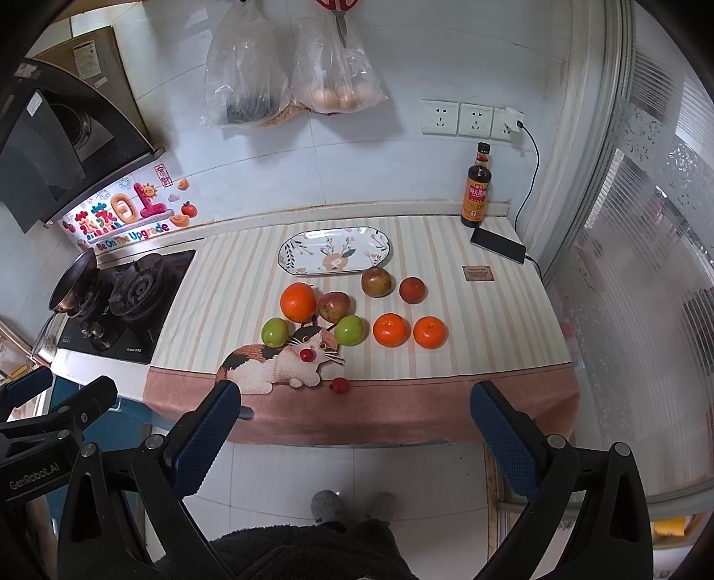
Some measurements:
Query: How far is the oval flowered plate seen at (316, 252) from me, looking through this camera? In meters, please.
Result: 0.698 meters
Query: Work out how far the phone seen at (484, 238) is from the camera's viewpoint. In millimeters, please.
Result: 677 millimeters
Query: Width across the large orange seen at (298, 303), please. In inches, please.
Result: 2.9 inches
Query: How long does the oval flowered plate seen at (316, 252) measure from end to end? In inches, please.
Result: 11.1 inches
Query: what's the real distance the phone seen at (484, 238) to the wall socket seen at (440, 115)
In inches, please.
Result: 13.5 inches
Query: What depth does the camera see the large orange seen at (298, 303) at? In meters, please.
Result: 0.546 meters
